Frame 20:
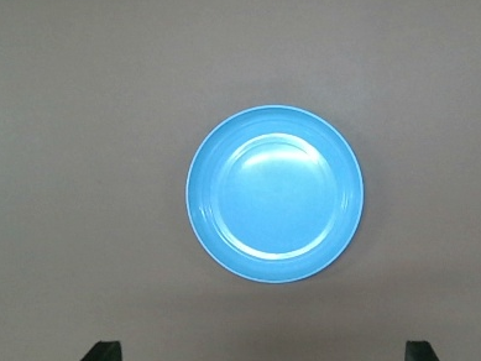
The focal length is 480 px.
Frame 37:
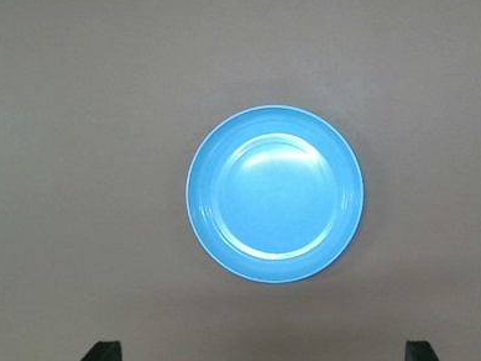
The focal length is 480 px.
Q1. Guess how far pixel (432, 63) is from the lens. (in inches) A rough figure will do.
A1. Pixel (432, 63) sits about 21 in away.

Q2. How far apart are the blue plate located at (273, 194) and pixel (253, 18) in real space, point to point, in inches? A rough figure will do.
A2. 8 in or so.

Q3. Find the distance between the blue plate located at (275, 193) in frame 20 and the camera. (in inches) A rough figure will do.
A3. Depth: 22 in.

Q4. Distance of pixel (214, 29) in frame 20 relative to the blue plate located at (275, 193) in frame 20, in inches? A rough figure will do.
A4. approx 8 in

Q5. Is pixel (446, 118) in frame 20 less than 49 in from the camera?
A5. yes

